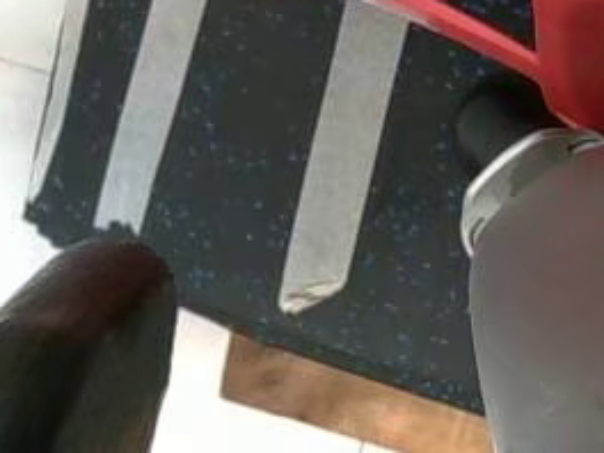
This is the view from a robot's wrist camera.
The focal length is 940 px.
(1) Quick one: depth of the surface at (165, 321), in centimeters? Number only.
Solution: 9.8
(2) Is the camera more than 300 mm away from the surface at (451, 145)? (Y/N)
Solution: Y
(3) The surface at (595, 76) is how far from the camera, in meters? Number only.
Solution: 0.431
